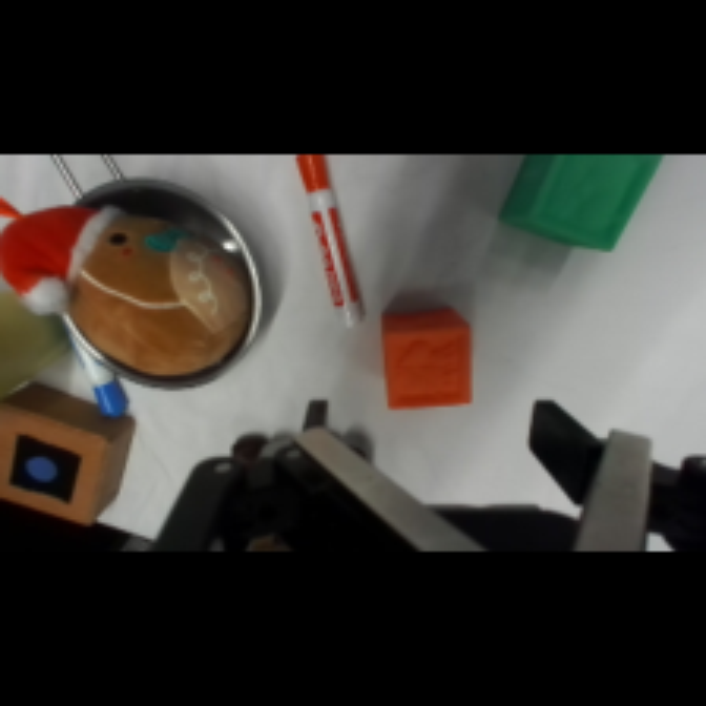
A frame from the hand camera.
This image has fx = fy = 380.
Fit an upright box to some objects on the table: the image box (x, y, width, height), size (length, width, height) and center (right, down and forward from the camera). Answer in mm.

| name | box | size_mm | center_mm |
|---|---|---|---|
| orange block | [381, 309, 92, 101] | [59, 57, 51] | [50, 1, 275] |

